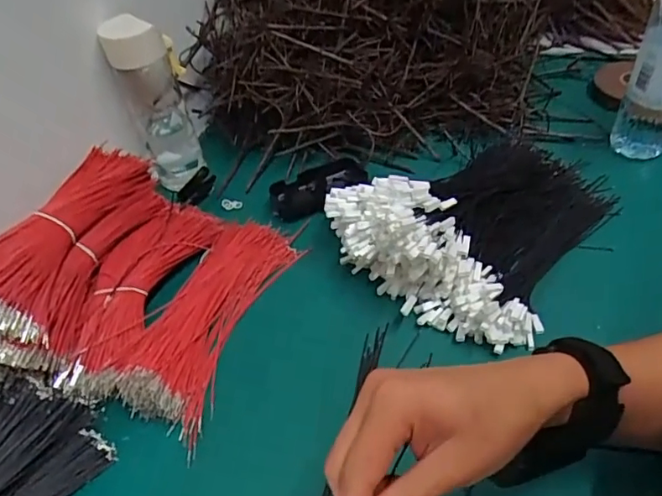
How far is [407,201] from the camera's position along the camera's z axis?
1.594 feet

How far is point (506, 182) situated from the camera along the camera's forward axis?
57.9 cm

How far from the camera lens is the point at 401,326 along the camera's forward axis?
1.639 ft

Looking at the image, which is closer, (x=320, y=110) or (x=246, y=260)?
(x=246, y=260)

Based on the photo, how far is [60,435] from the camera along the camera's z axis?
410 mm

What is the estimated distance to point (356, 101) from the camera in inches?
27.06

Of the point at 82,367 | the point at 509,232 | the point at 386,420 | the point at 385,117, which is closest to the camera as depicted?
the point at 386,420

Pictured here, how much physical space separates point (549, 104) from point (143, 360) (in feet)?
1.963

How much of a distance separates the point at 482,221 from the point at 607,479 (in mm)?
259

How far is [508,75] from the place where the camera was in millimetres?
732

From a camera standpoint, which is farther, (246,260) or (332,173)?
(332,173)

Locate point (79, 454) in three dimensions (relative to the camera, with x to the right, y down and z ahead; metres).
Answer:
(-0.193, 0.160, 0.418)

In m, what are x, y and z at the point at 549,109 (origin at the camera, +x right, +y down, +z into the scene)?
(0.290, -0.182, 0.722)

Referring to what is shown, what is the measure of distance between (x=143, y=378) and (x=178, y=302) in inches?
3.70

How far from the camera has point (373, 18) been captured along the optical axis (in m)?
0.680

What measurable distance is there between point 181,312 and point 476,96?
0.460 m

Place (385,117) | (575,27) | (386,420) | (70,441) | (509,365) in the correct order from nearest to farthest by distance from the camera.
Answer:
(386,420), (509,365), (70,441), (385,117), (575,27)

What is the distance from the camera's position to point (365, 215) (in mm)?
501

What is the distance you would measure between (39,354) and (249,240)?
8.71 inches

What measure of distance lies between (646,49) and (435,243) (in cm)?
33.9

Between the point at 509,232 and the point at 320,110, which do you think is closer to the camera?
the point at 509,232

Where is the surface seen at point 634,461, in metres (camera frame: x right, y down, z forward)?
(0.215, 0.151, 0.361)

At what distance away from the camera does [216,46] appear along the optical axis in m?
0.686
